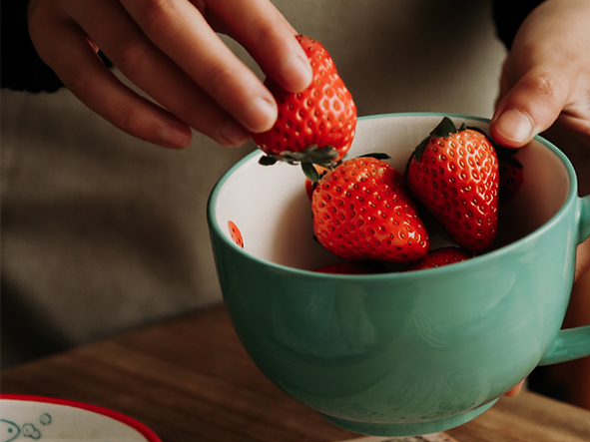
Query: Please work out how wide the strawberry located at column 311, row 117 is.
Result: Best guess: 3.1 cm.
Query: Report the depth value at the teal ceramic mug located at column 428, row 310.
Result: Around 38.9 cm.
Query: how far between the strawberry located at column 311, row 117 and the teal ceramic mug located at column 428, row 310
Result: Just about 7.6 cm.
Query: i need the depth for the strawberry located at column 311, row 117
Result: About 42.4 cm.
